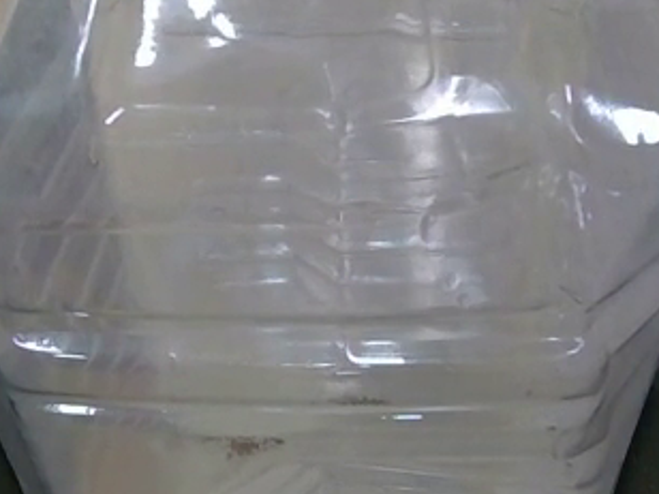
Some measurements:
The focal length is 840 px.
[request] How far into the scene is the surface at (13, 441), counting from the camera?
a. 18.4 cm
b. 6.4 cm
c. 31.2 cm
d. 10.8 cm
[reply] d
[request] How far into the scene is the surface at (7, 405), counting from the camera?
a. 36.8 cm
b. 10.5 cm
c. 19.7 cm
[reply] b
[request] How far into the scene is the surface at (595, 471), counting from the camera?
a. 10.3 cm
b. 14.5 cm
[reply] a
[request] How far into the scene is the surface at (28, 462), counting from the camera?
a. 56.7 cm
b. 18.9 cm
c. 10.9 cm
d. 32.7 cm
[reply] c
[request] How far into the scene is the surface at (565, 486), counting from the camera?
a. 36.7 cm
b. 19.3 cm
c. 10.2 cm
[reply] c
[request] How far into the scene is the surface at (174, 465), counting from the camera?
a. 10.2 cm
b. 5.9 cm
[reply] a
